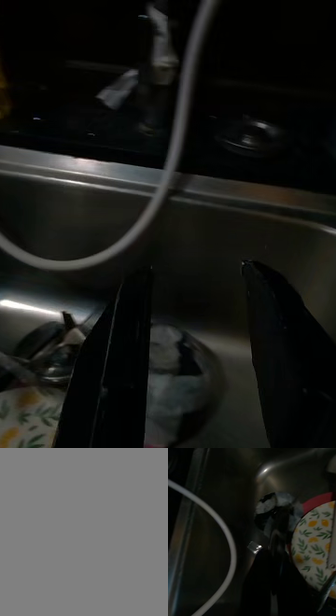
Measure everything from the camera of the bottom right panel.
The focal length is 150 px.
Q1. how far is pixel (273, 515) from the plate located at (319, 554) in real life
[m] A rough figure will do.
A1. 0.11 meters

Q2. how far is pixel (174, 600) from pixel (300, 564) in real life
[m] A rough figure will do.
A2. 0.22 meters

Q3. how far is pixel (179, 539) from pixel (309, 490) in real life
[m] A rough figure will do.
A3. 0.29 meters

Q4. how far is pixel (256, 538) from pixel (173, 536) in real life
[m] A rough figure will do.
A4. 0.18 meters

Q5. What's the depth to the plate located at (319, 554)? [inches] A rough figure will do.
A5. 11 inches

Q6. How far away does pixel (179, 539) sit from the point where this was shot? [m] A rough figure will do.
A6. 0.24 meters

